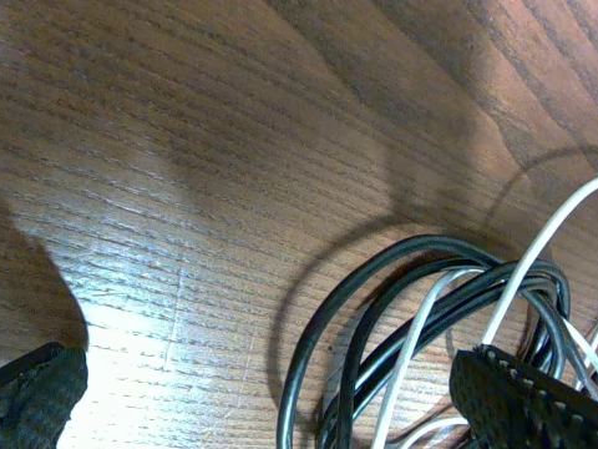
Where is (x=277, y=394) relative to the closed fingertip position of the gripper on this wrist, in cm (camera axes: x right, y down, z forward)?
(0.1, 2.1, 3.6)

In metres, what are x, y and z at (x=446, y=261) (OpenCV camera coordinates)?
(0.049, 0.012, 0.140)

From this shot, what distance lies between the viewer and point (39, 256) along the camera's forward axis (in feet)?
0.277

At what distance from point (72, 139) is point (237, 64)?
0.039 metres

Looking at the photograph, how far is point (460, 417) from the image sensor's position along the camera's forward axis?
18.2 cm

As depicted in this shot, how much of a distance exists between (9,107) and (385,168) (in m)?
0.092

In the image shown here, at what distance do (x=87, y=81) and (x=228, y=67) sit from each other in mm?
29

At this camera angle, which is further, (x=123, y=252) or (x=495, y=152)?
(x=495, y=152)

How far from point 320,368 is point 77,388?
0.075m

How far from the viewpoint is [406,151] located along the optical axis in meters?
0.119

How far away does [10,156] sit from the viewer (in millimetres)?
76

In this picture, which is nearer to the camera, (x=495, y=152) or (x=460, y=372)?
(x=460, y=372)

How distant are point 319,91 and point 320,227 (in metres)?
0.037

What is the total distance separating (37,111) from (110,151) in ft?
0.050

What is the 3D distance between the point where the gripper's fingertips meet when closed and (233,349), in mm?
25

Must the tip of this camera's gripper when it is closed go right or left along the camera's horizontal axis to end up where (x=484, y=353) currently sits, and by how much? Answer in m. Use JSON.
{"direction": "right", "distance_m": 0.047}

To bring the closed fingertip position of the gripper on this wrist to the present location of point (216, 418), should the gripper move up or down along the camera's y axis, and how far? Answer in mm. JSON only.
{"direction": "down", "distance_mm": 26}

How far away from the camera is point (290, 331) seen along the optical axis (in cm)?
12.4

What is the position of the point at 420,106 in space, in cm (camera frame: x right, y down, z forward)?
(3.4, -3.3, 11.6)

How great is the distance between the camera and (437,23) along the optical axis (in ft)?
0.357

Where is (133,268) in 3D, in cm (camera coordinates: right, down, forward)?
(-4.0, 1.1, 9.5)

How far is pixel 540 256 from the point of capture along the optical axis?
0.545 ft

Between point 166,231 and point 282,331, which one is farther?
point 282,331

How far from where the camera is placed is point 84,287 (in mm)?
91

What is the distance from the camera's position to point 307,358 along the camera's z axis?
0.126 metres
